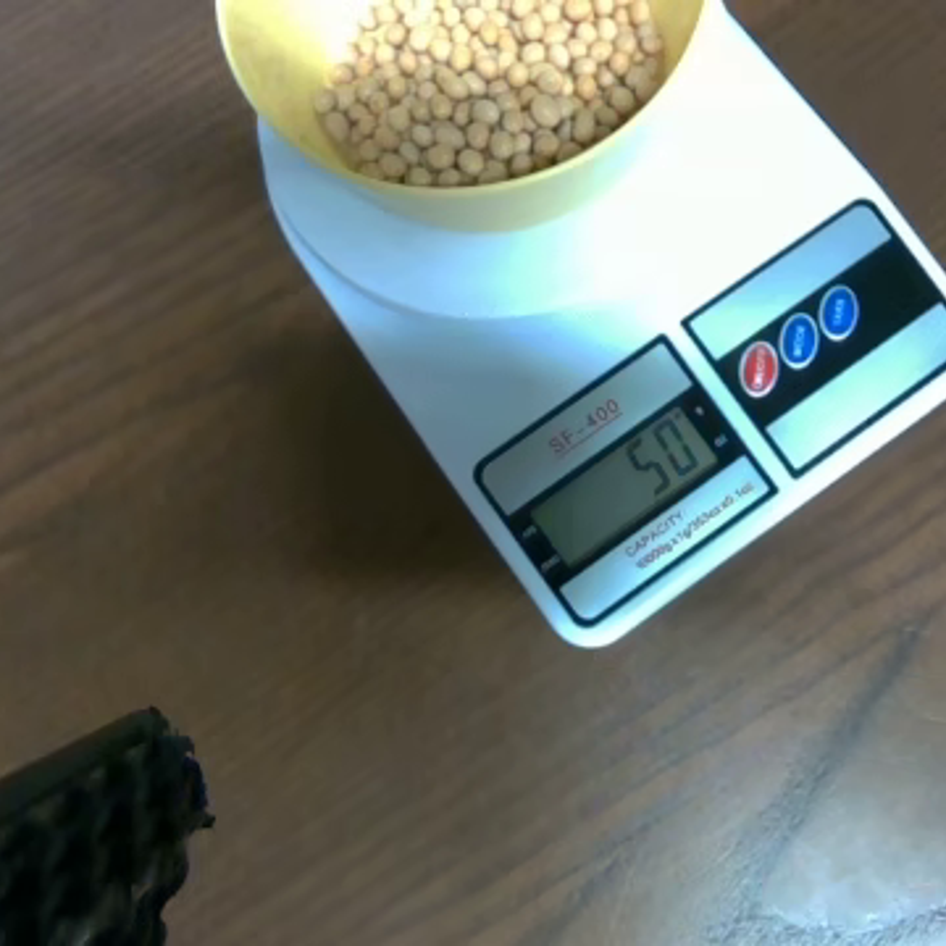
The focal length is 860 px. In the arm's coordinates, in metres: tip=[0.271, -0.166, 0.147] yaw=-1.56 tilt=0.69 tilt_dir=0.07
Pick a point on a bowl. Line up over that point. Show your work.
Bowl: at (287, 38)
Going straight down, the gripper lands at: (622, 716)
Error right in the picture ≈ -0.083 m
Error up in the picture ≈ 0.166 m
Picture right, in the arm's axes = (cos(yaw), sin(yaw)) = (cos(-1.56), sin(-1.56)) = (0.011, -1.000)
Picture up, in the arm's axes = (-sin(yaw), cos(yaw)) = (1.000, 0.011)
Move = error right * picture right + error up * picture up = -0.083 * (0.011, -1.000) + 0.166 * (1.000, 0.011) = (0.165, 0.085) m
Goal = tip + move = (0.271, -0.166) + (0.165, 0.085) = (0.436, -0.081) m
Length of the move = sqrt(0.165^2 + 0.085^2) = 0.186 m
Lined up to begin with (within 0.02 m)? 0.186 >= 0.02, so no
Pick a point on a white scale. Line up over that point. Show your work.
White scale: at (650, 358)
Going straight down, the gripper lands at: (622, 716)
Error right in the picture ≈ 0.008 m
Error up in the picture ≈ 0.099 m
Picture right, in the arm's axes = (cos(yaw), sin(yaw)) = (cos(-1.56), sin(-1.56)) = (0.011, -1.000)
Picture up, in the arm's axes = (-sin(yaw), cos(yaw)) = (1.000, 0.011)
Move = error right * picture right + error up * picture up = 0.008 * (0.011, -1.000) + 0.099 * (1.000, 0.011) = (0.099, -0.007) m
Goal = tip + move = (0.271, -0.166) + (0.099, -0.007) = (0.370, -0.173) m
Length of the move = sqrt(0.099^2 + (-0.007)^2) = 0.099 m
Lined up to begin with (within 0.02 m)? 0.099 >= 0.02, so no
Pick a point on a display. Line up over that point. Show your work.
Display: at (637, 476)
Going straight down, the gripper lands at: (622, 716)
Error right in the picture ≈ 0.004 m
Error up in the picture ≈ 0.066 m
Picture right, in the arm's axes = (cos(yaw), sin(yaw)) = (cos(-1.56), sin(-1.56)) = (0.011, -1.000)
Picture up, in the arm's axes = (-sin(yaw), cos(yaw)) = (1.000, 0.011)
Move = error right * picture right + error up * picture up = 0.004 * (0.011, -1.000) + 0.066 * (1.000, 0.011) = (0.066, -0.003) m
Goal = tip + move = (0.271, -0.166) + (0.066, -0.003) = (0.337, -0.169) m
Length of the move = sqrt(0.066^2 + (-0.003)^2) = 0.066 m
Lined up to begin with (within 0.02 m)? 0.066 >= 0.02, so no
